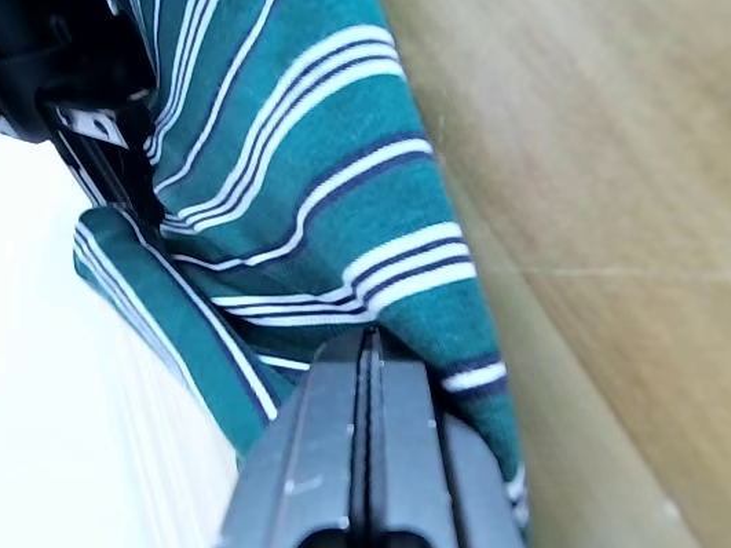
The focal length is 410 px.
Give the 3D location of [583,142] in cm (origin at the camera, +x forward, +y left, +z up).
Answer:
(6.3, -3.2, 1.9)

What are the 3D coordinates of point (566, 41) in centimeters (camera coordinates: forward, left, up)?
(6.2, -2.9, 3.3)

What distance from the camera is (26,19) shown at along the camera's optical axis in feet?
0.445

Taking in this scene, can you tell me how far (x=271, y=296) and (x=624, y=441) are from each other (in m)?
0.082

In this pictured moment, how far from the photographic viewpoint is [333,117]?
0.075 m

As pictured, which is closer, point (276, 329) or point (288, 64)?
point (288, 64)

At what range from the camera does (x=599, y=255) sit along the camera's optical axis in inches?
2.53

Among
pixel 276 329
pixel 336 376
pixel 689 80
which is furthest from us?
pixel 276 329

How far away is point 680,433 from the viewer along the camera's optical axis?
0.196 ft

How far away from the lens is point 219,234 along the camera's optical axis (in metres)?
0.117

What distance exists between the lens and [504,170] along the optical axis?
7.4 centimetres

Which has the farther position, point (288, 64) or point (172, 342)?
point (172, 342)

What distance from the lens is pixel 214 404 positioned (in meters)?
0.112

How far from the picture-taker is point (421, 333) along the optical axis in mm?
71

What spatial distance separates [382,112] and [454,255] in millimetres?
28

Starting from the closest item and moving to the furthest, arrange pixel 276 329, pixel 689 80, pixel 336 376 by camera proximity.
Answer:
pixel 689 80 → pixel 336 376 → pixel 276 329

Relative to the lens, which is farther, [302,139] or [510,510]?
[302,139]

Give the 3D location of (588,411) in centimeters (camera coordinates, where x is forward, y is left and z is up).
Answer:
(7.0, -3.8, -2.3)

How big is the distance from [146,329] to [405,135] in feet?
0.332

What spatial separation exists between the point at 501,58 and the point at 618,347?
50 millimetres

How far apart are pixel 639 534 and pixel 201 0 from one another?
135mm

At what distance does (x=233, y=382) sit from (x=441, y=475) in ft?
0.238

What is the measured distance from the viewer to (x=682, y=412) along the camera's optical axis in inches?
2.33
